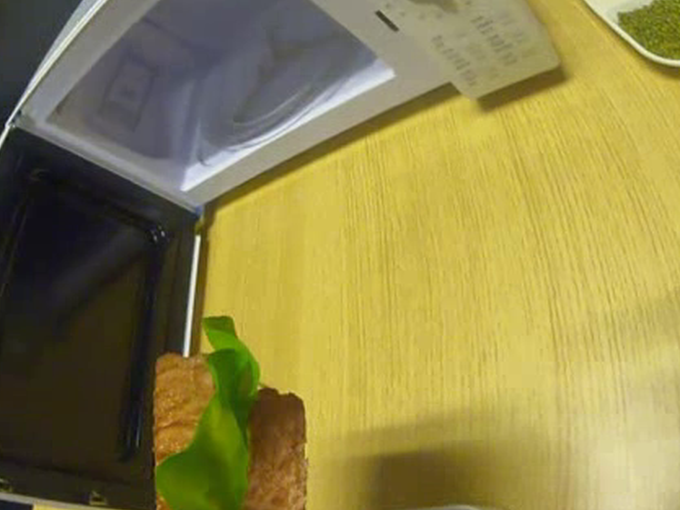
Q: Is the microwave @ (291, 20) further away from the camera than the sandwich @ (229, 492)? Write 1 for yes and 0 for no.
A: 1
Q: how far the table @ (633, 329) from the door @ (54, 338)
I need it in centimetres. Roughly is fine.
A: 38 centimetres
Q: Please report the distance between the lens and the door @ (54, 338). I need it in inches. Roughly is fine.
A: 13 inches
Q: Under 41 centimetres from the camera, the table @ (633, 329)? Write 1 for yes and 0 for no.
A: 1
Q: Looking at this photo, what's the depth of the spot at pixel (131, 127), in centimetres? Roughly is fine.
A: 47 centimetres
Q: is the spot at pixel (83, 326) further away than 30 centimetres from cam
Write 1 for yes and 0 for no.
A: 1
